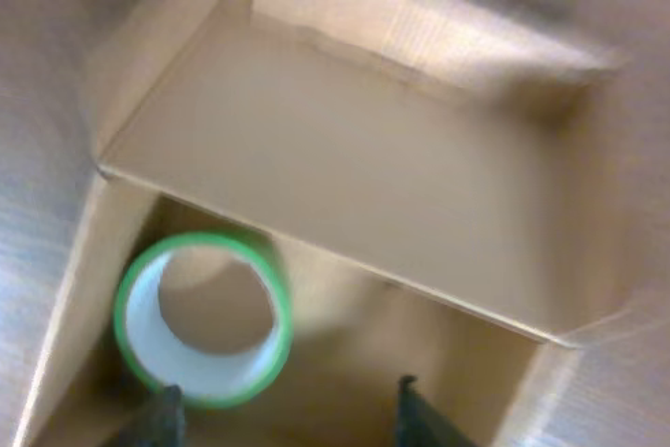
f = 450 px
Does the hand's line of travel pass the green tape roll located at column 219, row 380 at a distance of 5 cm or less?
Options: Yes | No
No
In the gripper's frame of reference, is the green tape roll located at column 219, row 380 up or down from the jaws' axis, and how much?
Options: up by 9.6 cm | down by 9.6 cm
down by 9.6 cm
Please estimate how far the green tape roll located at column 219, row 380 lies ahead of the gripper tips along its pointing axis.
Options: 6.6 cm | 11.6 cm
11.6 cm
